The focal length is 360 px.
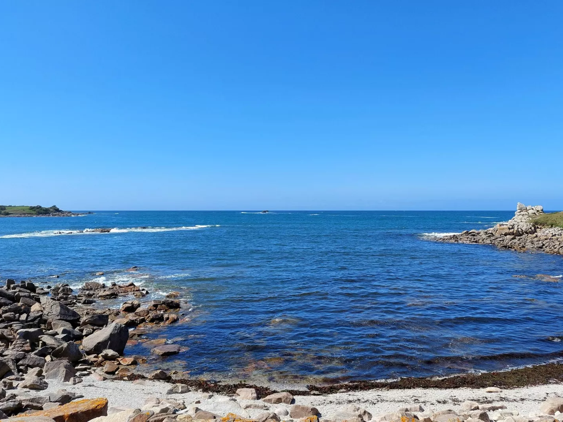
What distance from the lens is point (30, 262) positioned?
1667 inches

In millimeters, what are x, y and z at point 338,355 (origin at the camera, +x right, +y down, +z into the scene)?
(2401, 6097, 15303)

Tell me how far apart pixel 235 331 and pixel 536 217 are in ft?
241

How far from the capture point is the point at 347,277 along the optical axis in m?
31.8

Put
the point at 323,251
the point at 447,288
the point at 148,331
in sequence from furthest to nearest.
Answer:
1. the point at 323,251
2. the point at 447,288
3. the point at 148,331

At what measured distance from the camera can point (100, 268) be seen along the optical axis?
38.5 meters

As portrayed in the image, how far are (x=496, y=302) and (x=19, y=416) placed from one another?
25.4 m

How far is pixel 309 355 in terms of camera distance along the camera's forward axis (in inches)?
603

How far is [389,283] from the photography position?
29338mm

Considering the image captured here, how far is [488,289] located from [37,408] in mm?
28609

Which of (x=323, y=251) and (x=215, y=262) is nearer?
(x=215, y=262)

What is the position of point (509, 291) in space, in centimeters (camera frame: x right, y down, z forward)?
(1675, 593, 2709)

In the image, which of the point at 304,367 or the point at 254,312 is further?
the point at 254,312

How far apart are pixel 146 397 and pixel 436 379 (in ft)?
32.5

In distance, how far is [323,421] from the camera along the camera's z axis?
28.6 feet

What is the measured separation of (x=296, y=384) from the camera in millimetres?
12853

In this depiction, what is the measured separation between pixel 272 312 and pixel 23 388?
13.1m

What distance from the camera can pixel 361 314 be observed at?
2082 cm

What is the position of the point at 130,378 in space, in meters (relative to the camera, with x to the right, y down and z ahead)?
(-5.44, 6.05, 12.82)

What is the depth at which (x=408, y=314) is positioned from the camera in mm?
20727

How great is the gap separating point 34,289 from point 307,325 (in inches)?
838

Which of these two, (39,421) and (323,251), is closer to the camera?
(39,421)

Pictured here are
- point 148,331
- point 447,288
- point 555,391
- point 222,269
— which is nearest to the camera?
point 555,391
